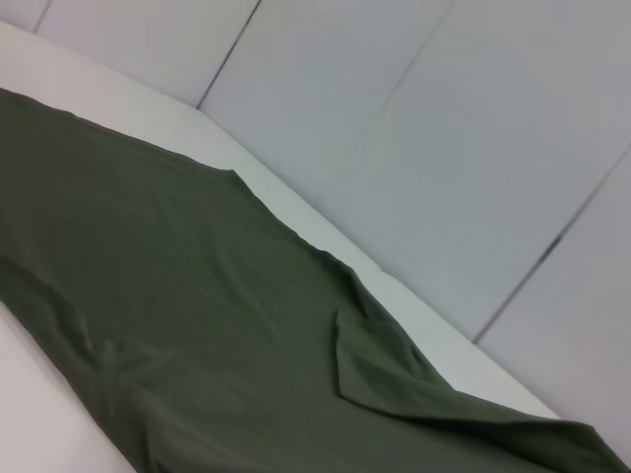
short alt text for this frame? Dark green cloth on white surface
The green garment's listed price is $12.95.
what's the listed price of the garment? The garment is listed at $12.95.
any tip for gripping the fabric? Pinch it gently by an edge or corner and lift slowly so it doesn't bunch up.
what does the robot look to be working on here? It looks like a cloth handling task, possibly folding or flattening a garment.
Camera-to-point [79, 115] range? 73.6 cm
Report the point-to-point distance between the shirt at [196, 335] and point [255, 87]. 92.2 cm
